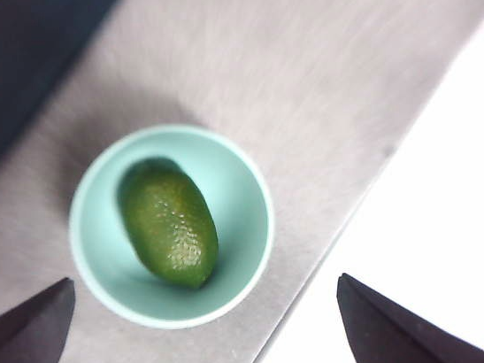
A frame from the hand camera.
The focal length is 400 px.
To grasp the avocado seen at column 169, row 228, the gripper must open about 5.4 centimeters.
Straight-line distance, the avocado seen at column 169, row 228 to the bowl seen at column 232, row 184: 5.3 centimeters.
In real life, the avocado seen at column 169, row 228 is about 8.8 centimeters long.
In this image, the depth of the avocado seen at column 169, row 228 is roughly 24.4 centimeters.
